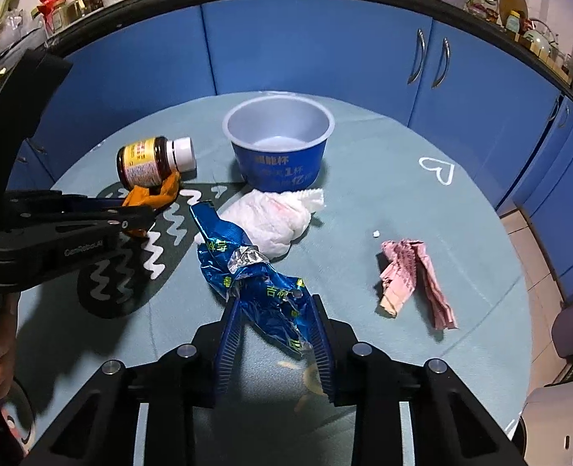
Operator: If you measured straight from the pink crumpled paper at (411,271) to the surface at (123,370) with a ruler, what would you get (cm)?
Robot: 16.2 centimetres.
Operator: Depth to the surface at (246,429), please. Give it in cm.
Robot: 10.9 centimetres.
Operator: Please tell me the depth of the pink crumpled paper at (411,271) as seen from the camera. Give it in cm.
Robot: 15.1 centimetres.
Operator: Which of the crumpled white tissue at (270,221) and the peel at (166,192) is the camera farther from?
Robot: The peel.
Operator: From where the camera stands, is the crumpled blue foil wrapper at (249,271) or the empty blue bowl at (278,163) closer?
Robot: The crumpled blue foil wrapper.
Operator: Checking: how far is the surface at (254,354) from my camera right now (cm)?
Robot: 13.5 centimetres.
